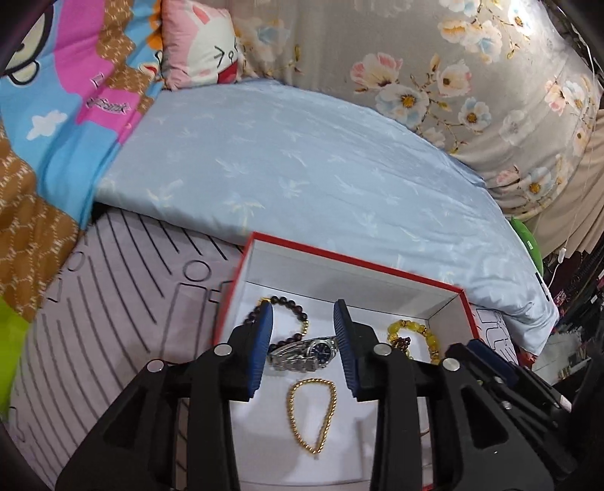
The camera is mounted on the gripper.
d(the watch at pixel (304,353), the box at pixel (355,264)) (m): 0.086
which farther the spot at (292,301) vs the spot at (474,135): spot at (474,135)
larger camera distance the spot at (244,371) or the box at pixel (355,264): box at pixel (355,264)
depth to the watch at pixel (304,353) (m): 0.173
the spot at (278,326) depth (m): 0.194
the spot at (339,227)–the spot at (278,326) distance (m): 0.130
